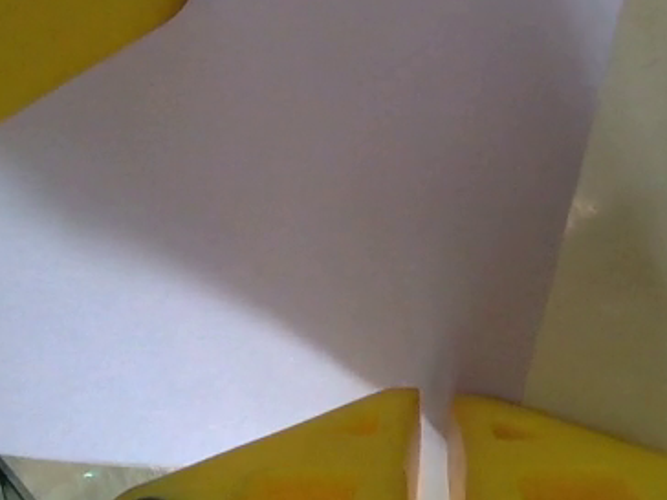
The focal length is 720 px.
Input: Along the approach axis, how far is the paper at (290, 209) ahead of the jaws in meters? Return JSON.
Output: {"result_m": 0.015}
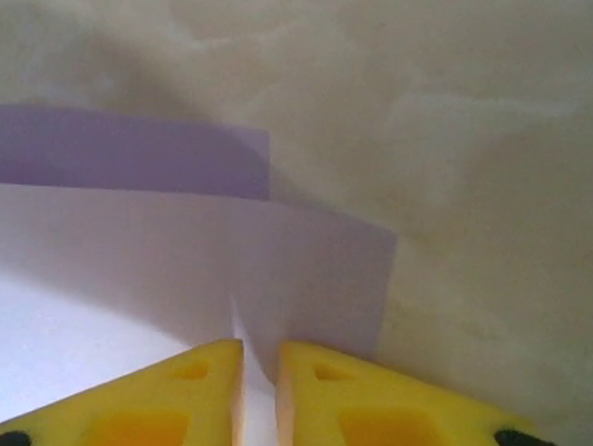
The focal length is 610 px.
Input: Along the approach axis, how far is the paper at (42, 251) ahead of the jaws in meters? Return JSON.
Output: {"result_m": 0.021}
